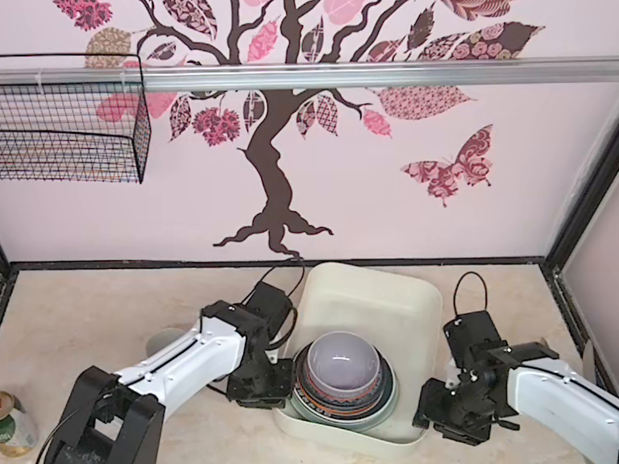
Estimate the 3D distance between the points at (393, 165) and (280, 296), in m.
0.462
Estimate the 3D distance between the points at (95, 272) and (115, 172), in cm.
39.0
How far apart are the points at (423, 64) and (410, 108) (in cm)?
8.6
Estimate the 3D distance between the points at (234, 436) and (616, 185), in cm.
84.1
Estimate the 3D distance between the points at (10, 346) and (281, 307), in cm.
57.7
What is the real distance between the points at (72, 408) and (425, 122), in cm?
80.6
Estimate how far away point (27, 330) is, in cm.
112.7
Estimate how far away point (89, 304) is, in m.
1.161
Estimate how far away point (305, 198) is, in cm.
117.5
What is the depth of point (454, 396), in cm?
79.9
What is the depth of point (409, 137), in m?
1.067
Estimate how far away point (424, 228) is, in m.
1.218
